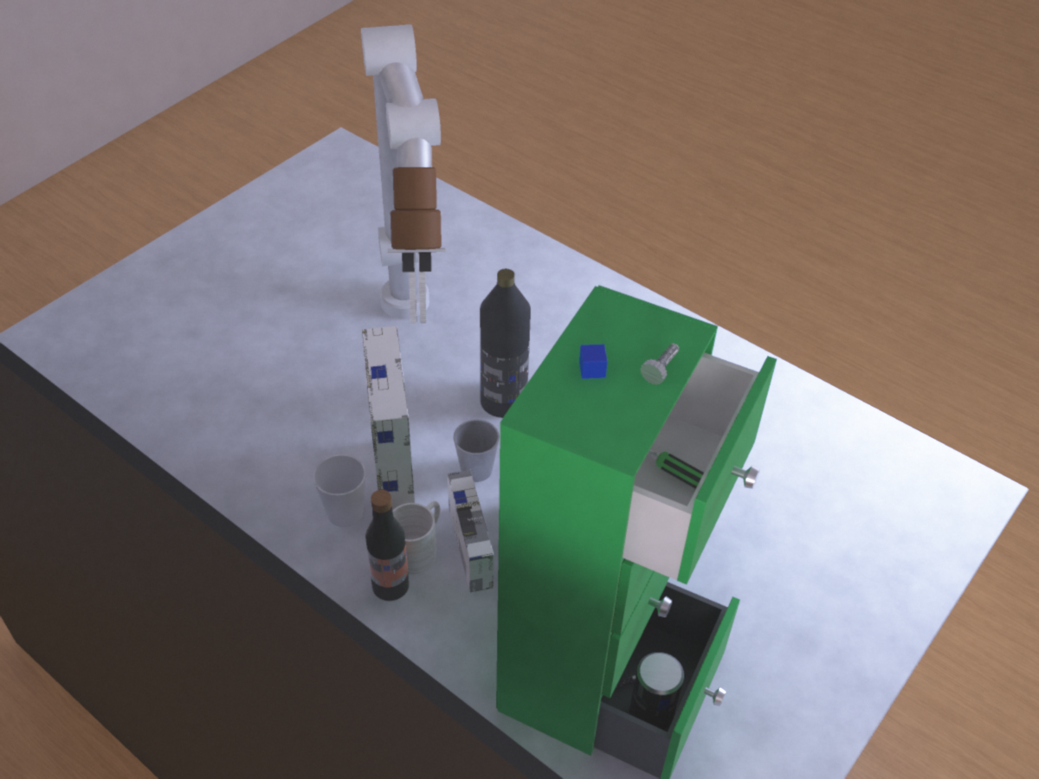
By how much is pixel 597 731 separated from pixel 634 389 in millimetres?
599

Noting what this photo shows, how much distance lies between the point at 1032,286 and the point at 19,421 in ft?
10.472

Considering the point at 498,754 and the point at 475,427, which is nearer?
the point at 498,754

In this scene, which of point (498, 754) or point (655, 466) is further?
point (655, 466)

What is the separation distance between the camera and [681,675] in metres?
1.584

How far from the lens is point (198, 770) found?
6.871ft

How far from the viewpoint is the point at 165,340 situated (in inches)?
86.62

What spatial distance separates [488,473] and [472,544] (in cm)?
22.3

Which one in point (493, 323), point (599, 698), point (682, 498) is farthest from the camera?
point (493, 323)

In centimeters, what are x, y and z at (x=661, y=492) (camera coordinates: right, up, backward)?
(16.9, -12.3, -135.3)

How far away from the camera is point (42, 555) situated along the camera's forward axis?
74.10 inches

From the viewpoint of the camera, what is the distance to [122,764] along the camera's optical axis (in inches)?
97.98

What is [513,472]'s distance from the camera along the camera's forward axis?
49.58 inches

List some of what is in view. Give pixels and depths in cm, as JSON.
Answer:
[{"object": "bottle", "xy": [386, 550], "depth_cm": 170.7}, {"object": "can", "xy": [656, 690], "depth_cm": 156.7}]

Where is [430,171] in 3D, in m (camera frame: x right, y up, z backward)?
(-0.145, 0.356, -1.848)

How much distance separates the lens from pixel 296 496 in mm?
1948

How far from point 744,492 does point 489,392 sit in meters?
0.484

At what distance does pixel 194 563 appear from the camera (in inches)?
52.43
